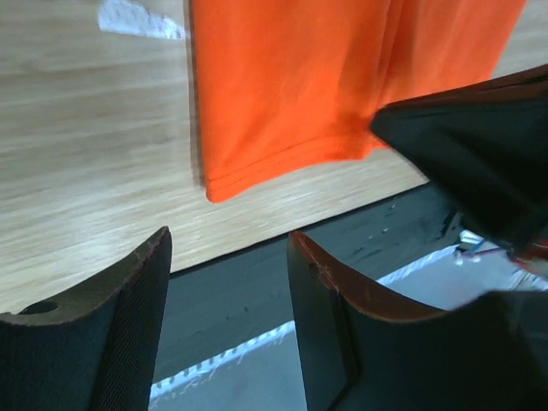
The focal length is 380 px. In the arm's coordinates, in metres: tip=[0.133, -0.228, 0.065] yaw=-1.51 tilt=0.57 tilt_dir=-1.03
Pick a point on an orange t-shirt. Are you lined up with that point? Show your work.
Orange t-shirt: at (309, 42)
Where the gripper would land: (177, 170)
Offset right in the picture ≈ 0.067 m
Offset up in the picture ≈ 0.054 m
Picture right, in the arm's axes = (cos(yaw), sin(yaw)) = (cos(-1.51), sin(-1.51)) = (0.061, -0.998)
Picture up, in the arm's axes = (-sin(yaw), cos(yaw)) = (0.998, 0.061)
Move = offset right · picture right + offset up · picture up = 0.067 · (0.061, -0.998) + 0.054 · (0.998, 0.061) = (0.058, -0.064) m
Target = tip + move = (0.133, -0.228) + (0.058, -0.064) = (0.191, -0.292) m
Distance to move = √(0.058² + (-0.064)²) = 0.086 m
Lined up (within 0.02 m)? 0.086 ≥ 0.02, so no
